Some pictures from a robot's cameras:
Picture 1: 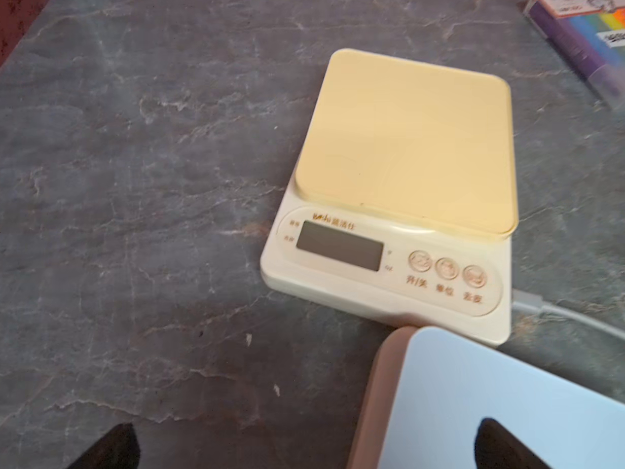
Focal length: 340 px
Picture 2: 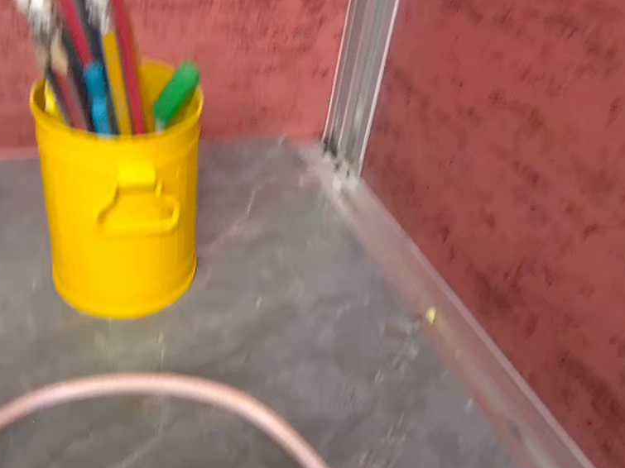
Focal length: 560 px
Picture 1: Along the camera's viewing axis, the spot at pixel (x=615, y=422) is 14 centimetres out.
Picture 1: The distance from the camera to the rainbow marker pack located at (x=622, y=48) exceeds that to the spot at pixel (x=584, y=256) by 8 centimetres.
